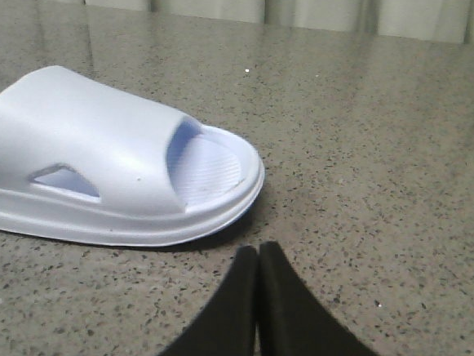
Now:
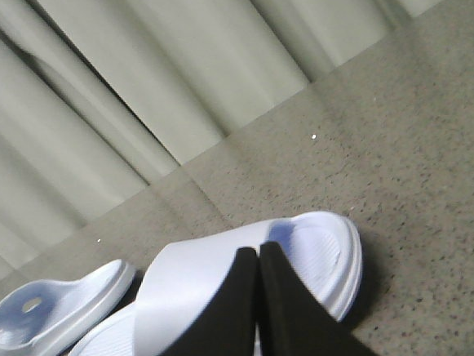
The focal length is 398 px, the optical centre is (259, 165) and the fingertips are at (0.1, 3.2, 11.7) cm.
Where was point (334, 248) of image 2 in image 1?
[234, 173]
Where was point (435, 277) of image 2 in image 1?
[303, 243]
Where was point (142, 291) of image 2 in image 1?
[8, 94]
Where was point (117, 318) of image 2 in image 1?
out of view
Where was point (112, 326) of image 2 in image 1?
out of view
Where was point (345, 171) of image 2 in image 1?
[263, 117]
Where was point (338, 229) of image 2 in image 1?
[250, 161]
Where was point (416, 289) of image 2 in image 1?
[282, 244]
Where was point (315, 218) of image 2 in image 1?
[229, 139]
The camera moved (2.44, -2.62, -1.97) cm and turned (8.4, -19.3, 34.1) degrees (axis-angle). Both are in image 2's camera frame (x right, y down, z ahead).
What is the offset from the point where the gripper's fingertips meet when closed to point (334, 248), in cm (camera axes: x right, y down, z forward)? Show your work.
Match in image 1: (234, 173)
Lens distortion: small
With the camera's turn undone = (234, 173) rotated by (-8.4, 19.3, -34.1) degrees = (391, 203)
Parallax in x = 391 - 334 = 57 px
Pixels from centre = 391 - 259 = 132 px
Depth = (focal length * move right - pixels from centre * move ahead) / parallax = (398 * 2.44 - 132 * (-1.97)) / 57 = (971.12 - (-260.04)) / 57 = 1231.16 / 57 = 21.6 cm
Right of the camera = (x - centre x) * depth / focal length = (334 - 259) * 21.6 / 398 = 4.1 cm
Down from the camera = (y - centre y) * depth / focal length = (248 - 165) * 21.6 / 398 = 4.5 cm
Offset = (right, down, depth) - fingertips = (4.1, 4.5, 21.6) - (0.1, 3.2, 11.7) = (4.0, 1.3, 9.9) cm
Between the fingers? no
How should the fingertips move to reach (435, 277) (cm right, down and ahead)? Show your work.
Match in image 1: (303, 243)
Lens distortion: small
With the camera's turn undone = (303, 243) rotated by (-8.4, 19.3, -34.1) degrees = (509, 228)
Parallax in x = 509 - 435 = 74 px
Pixels from centre = 509 - 259 = 250 px
Depth = (focal length * move right - pixels from centre * move ahead) / parallax = (398 * 2.44 - 250 * (-1.97)) / 74 = (971.12 - (-492.5)) / 74 = 1463.62 / 74 = 19.8 cm
Right of the camera = (x - centre x) * depth / focal length = (435 - 259) * 19.8 / 398 = 8.8 cm
Down from the camera = (y - centre y) * depth / focal length = (277 - 165) * 19.8 / 398 = 5.6 cm
Offset = (right, down, depth) - fingertips = (8.8, 5.6, 19.8) - (0.1, 3.2, 11.7) = (8.7, 2.4, 8.1) cm
Between the fingers? no
